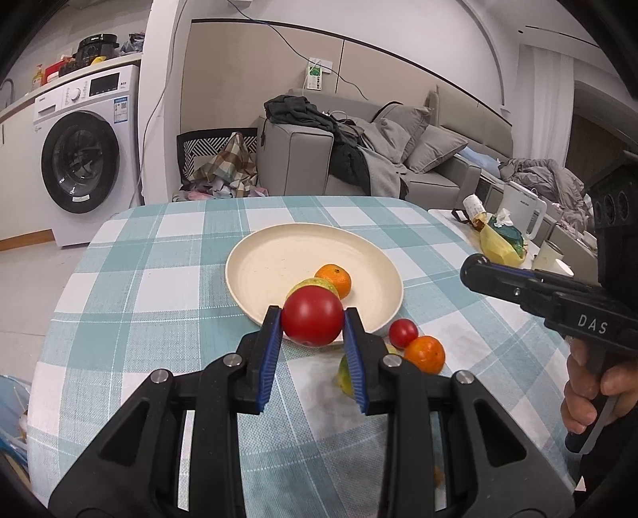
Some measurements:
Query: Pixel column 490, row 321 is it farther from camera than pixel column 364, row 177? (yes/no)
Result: No.
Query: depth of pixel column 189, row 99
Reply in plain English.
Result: I'd estimate 46.2 inches.
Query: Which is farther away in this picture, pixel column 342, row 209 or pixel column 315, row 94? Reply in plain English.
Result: Pixel column 315, row 94 is more distant.
